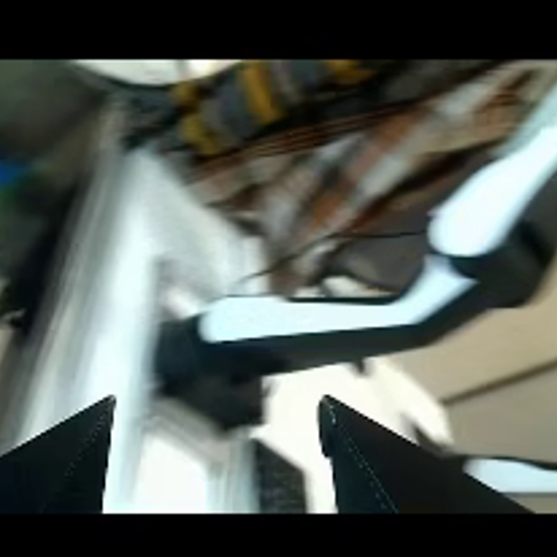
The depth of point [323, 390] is 109.5cm.
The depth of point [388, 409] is 128.7cm.
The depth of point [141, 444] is 68.1cm.
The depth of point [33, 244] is 75.9cm.
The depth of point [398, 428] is 128.7cm.
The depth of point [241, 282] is 108.7cm.
